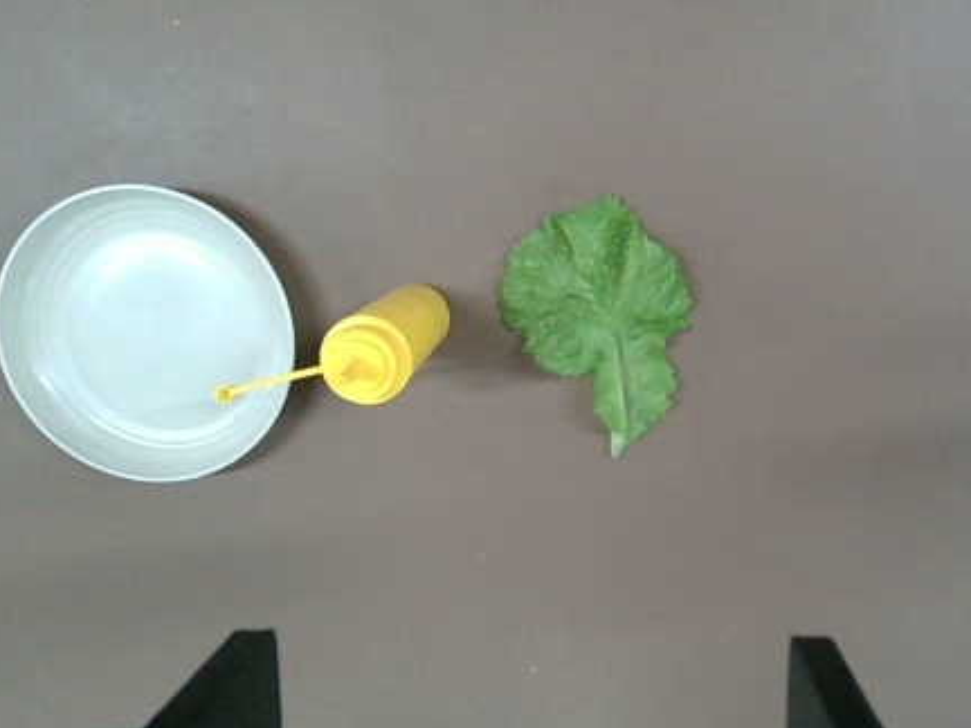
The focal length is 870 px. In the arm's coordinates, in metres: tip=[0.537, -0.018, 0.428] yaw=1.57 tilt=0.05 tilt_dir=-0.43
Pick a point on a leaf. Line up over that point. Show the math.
Leaf: pixel (596, 297)
Where the gripper would land: (587, 334)
Offset right in the picture ≈ 0.006 m
Offset up in the picture ≈ 0.024 m
Picture right, in the arm's axes = (cos(yaw), sin(yaw)) = (cos(1.57), sin(1.57)) = (0.001, 1.000)
Picture up, in the arm's axes = (-sin(yaw), cos(yaw)) = (-1.000, 0.001)
Move = offset right × picture right + offset up × picture up = 0.006 × (0.001, 1.000) + 0.024 × (-1.000, 0.001) = (-0.024, 0.006) m
Goal = tip + move = (0.537, -0.018) + (-0.024, 0.006) = (0.513, -0.012) m
Distance to move = √((-0.024)² + 0.006²) = 0.025 m
Lined up before the move (within 0.02 m)? 0.025 ≥ 0.02, so no
